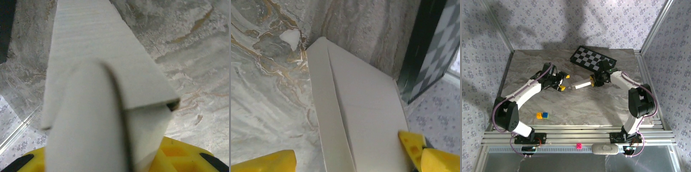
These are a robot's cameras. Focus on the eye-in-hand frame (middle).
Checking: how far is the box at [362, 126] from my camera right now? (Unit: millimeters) 169 mm.
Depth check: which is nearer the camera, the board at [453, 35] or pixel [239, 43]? Pixel [239, 43].
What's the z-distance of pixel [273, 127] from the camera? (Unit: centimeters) 20.8 cm.
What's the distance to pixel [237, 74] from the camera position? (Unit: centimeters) 14.7 cm.
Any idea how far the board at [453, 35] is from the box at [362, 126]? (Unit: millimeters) 306 mm.
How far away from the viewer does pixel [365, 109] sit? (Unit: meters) 0.186 m.
